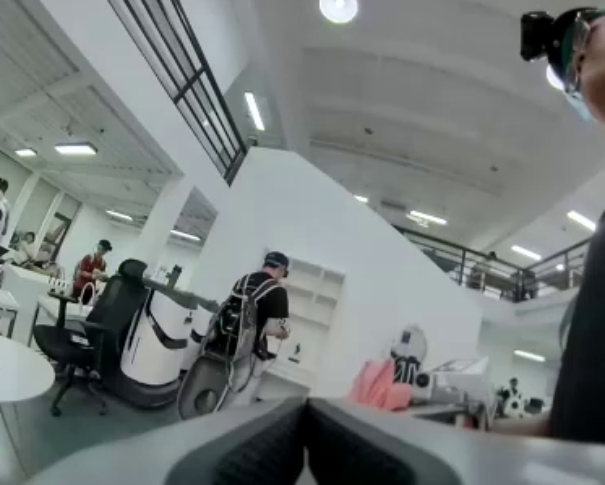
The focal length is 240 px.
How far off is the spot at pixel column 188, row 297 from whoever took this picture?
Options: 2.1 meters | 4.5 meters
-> 2.1 meters
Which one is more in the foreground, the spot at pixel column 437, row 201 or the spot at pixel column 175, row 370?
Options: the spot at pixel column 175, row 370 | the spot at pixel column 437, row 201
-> the spot at pixel column 175, row 370
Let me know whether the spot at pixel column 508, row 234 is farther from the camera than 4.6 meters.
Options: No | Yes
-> Yes
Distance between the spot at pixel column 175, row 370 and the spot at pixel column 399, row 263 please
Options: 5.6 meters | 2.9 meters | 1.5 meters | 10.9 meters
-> 2.9 meters
